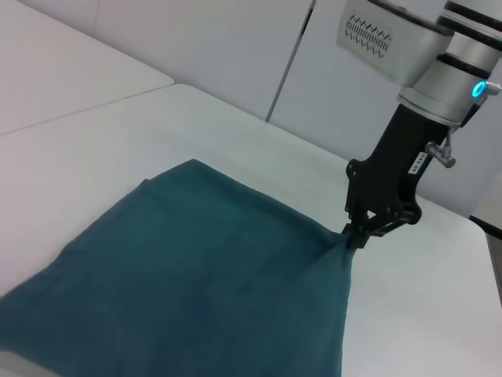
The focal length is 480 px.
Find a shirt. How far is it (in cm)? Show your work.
Pixel: (188, 266)
Edge pixels: (44, 268), (351, 268)
Size in pixels = 351 - 44 = 307 px
Real size ≈ 29.7 cm
Distance = focal length · real size / size in pixels = 480 · 29.7 / 307 = 46.4 cm
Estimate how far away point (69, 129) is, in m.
0.572
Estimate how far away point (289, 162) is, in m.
0.719
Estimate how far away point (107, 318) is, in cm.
35.0
